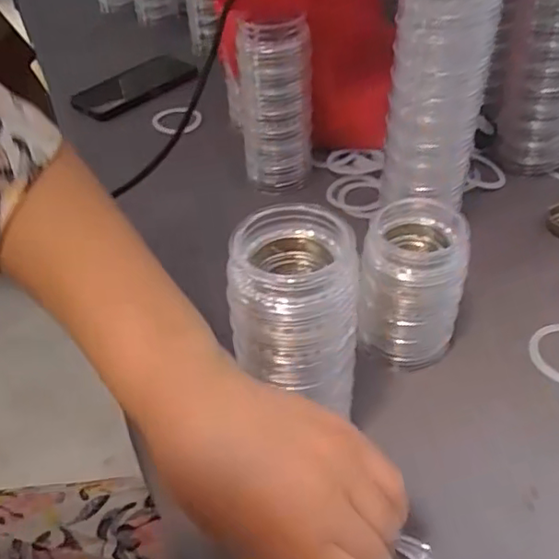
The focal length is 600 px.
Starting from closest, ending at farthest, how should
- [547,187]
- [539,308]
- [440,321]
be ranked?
[440,321]
[539,308]
[547,187]

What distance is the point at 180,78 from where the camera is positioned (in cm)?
80.3

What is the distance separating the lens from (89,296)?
26.2cm

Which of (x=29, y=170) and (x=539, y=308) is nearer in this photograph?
(x=29, y=170)

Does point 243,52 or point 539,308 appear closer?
point 539,308

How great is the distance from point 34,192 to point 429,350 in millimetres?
285

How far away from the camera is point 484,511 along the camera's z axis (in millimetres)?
357

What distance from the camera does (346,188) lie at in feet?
2.083

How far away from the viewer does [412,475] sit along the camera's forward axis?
1.221ft

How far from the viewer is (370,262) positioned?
406 millimetres

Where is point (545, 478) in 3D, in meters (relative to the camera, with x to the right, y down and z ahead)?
(0.161, 0.122, 0.372)

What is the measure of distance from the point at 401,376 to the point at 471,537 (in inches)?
4.97

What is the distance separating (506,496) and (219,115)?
1.816 feet

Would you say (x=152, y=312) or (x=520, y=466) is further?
(x=520, y=466)

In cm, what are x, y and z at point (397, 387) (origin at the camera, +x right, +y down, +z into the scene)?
(8.4, 7.9, 43.6)

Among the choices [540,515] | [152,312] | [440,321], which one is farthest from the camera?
[440,321]

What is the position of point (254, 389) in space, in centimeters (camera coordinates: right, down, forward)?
(-1.1, 4.6, 24.6)

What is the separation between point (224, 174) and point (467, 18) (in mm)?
337

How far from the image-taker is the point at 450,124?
0.462 metres

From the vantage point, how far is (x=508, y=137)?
0.625 m

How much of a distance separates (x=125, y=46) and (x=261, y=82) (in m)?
0.818

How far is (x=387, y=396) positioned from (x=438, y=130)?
7.92 inches

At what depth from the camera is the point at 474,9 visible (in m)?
0.402
